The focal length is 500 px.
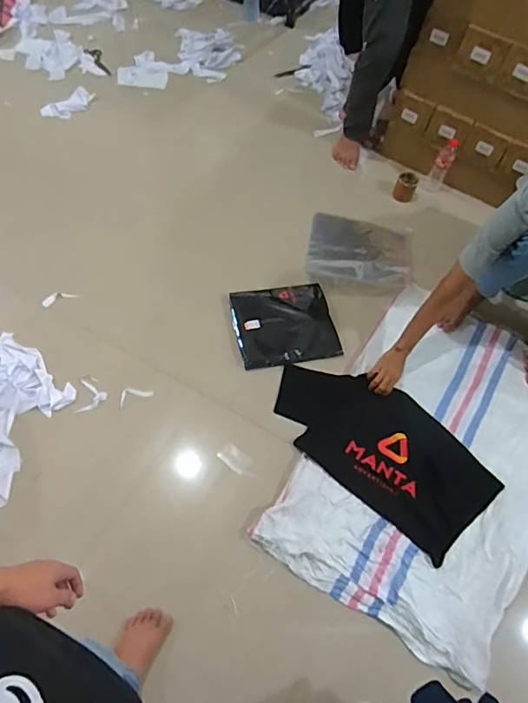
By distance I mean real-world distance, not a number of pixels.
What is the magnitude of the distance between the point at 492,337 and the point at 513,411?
26.8 cm

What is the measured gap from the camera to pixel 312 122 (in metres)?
2.20

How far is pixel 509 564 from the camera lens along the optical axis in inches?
52.64

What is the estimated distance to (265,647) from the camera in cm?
125.3

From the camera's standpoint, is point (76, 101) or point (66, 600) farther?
point (76, 101)

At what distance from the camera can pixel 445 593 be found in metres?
1.29

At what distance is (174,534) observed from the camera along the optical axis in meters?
1.38

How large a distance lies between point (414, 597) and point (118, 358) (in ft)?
3.57

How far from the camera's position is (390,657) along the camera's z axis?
1192mm

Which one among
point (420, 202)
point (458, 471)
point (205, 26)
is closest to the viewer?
point (458, 471)

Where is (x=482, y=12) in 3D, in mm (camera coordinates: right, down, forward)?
(685, -1063, 1570)

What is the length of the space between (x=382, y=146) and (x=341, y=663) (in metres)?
1.93

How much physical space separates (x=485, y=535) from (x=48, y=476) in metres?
1.22

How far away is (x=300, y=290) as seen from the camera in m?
1.74

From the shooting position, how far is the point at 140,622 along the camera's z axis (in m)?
1.22

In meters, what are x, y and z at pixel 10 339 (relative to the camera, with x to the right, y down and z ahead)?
(-0.783, -0.036, 1.548)

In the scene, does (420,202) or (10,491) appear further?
(420,202)

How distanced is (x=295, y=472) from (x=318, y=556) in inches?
9.32

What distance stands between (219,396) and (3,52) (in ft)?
6.53

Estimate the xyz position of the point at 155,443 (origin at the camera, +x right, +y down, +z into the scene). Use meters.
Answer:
(-0.317, 0.269, 1.469)

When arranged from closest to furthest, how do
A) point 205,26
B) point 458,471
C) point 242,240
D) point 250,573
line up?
point 250,573, point 458,471, point 242,240, point 205,26

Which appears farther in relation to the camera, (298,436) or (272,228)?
(272,228)

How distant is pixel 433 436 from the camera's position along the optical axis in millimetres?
1508
